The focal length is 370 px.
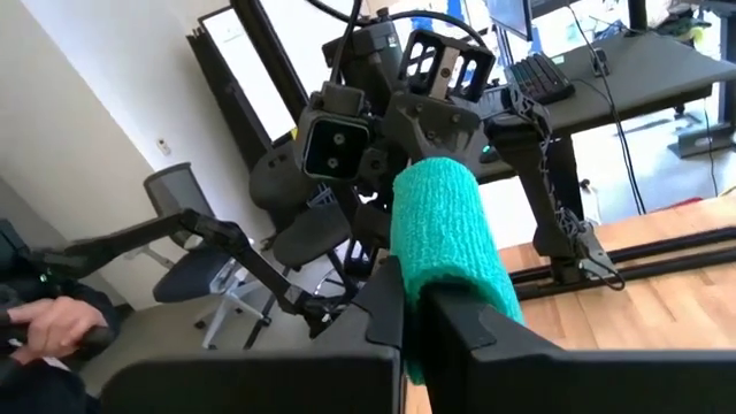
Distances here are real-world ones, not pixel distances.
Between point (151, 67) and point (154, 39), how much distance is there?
22.7 centimetres

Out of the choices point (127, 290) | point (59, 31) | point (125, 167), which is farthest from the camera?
point (127, 290)

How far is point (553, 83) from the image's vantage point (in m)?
1.066

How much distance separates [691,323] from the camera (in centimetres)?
61.8

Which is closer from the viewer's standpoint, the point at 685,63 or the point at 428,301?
the point at 428,301

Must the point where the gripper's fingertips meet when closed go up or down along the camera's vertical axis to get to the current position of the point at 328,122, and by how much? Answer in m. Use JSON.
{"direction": "up", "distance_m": 0.077}

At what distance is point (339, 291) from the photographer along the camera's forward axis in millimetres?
2168

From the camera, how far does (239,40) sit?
249.9 cm

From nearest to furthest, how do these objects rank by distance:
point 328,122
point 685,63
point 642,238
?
point 328,122 → point 642,238 → point 685,63

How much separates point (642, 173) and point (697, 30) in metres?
1.125

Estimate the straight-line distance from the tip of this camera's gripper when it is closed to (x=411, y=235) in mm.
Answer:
15

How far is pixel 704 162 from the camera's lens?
2.008 meters

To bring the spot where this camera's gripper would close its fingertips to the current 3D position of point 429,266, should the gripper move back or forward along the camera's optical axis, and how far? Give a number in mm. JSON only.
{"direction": "back", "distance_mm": 25}

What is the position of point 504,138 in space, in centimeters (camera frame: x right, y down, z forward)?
(19.3, -10.5, 55.4)

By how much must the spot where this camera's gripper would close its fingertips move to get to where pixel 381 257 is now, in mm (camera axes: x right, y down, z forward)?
(-6, 17, 167)

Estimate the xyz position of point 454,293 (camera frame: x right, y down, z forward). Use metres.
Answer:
(0.017, 0.018, 0.079)

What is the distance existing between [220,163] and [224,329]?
4.327 ft

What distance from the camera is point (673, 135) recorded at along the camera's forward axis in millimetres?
2306

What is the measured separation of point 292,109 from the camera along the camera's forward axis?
64.2 centimetres

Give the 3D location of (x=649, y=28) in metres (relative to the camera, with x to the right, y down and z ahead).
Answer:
(0.905, -0.596, 1.212)

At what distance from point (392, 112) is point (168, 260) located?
2799 millimetres

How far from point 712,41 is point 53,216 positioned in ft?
15.867

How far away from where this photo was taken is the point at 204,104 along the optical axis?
2.978m

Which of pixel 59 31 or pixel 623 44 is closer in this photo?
pixel 623 44

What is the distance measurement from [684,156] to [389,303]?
8.890 feet

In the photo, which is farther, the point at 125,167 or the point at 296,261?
the point at 125,167

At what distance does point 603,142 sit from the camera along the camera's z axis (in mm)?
2553
